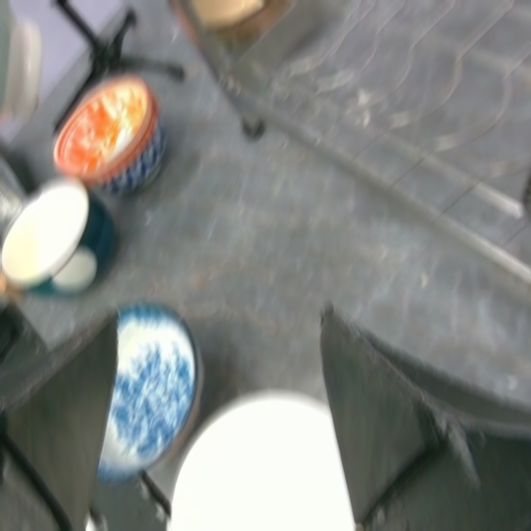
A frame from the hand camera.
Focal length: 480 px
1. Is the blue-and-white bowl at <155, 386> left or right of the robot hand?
left
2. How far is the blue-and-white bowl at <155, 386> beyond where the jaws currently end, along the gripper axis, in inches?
3.1
